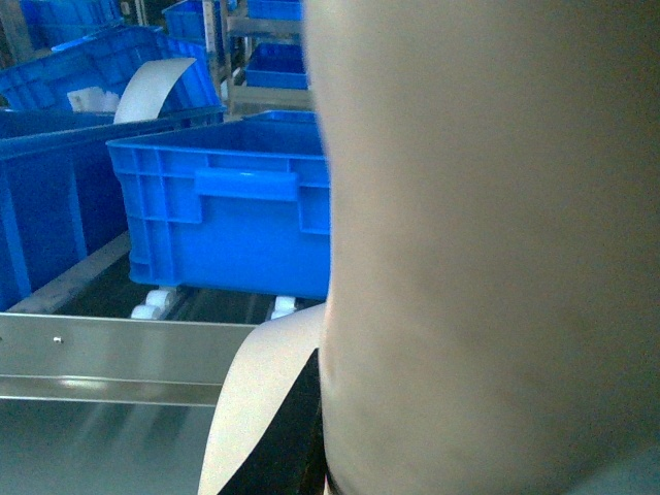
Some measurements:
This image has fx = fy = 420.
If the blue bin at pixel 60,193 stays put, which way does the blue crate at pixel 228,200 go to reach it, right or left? left
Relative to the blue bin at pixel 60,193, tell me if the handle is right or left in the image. right
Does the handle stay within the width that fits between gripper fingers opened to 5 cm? Yes.
